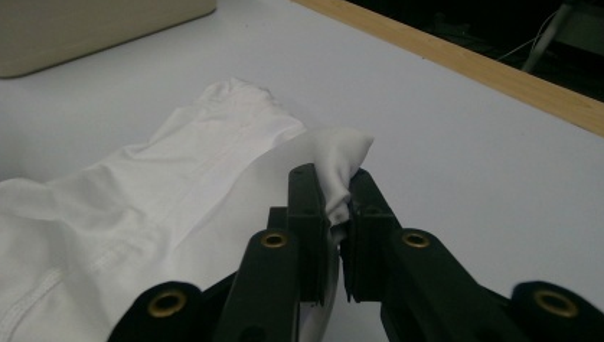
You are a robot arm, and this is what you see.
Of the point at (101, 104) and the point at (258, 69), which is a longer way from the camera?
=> the point at (258, 69)
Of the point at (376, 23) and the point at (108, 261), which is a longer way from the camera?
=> the point at (376, 23)
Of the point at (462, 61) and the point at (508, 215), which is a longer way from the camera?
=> the point at (462, 61)
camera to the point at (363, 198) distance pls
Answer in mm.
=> about 85 millimeters
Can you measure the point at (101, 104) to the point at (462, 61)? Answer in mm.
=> about 378 millimeters
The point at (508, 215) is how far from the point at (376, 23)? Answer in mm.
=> about 320 millimeters
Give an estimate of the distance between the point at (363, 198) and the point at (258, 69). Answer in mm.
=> about 250 millimeters
